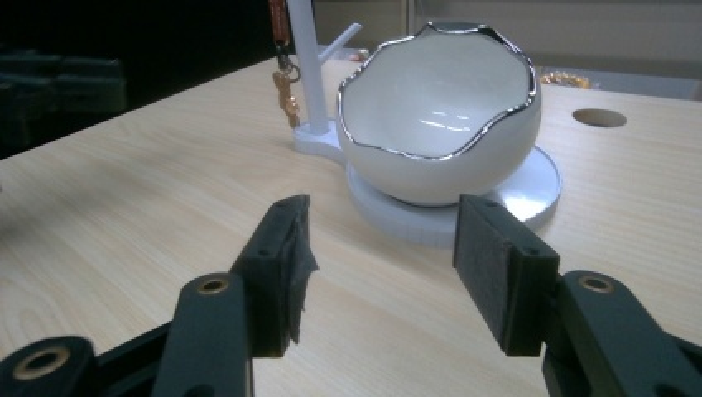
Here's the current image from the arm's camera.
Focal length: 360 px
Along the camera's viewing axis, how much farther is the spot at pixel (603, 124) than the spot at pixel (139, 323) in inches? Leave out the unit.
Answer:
5.9
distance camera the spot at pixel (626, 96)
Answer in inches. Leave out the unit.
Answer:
16.3
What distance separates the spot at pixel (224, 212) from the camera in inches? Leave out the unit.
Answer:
11.7
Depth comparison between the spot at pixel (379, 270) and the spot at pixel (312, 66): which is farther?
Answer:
spot at pixel (312, 66)
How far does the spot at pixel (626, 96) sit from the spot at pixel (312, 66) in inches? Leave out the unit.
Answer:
14.4
